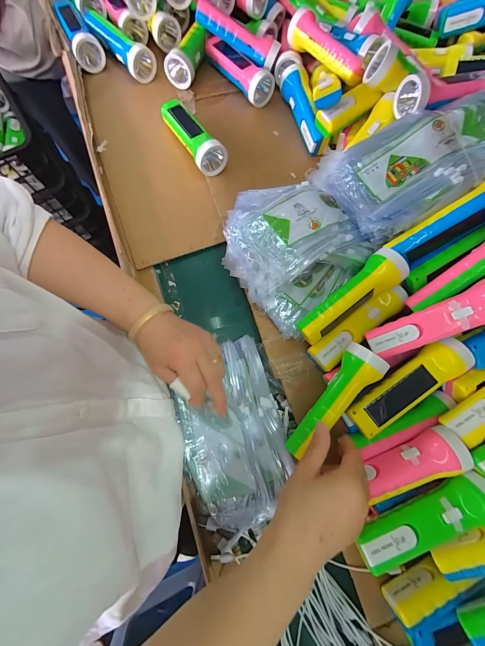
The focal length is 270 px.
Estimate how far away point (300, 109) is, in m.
0.477
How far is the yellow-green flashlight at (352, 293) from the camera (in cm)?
36.7
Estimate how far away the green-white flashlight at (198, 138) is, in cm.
47.5
